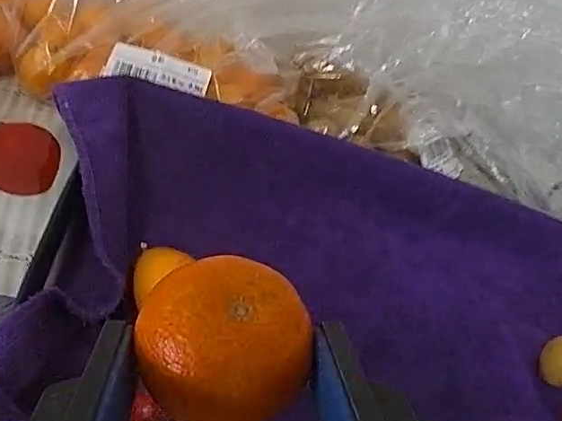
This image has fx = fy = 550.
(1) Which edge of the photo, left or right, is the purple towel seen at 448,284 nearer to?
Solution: Right.
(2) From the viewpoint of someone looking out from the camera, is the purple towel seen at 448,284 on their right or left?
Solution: Right.
